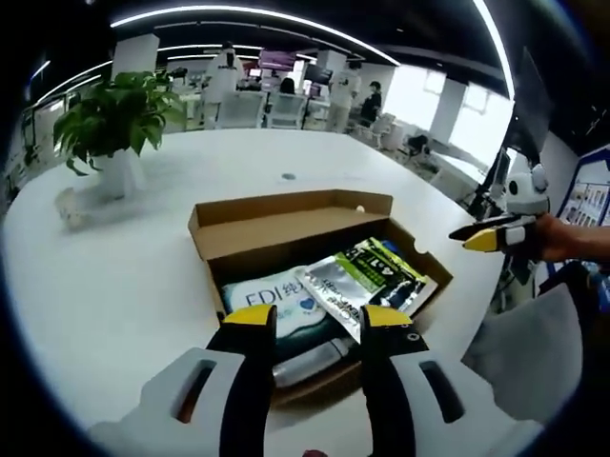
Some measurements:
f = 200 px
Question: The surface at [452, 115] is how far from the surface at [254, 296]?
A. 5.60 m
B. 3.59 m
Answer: A

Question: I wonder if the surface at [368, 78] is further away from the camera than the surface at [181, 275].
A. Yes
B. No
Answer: A

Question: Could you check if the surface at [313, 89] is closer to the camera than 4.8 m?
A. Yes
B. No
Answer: A

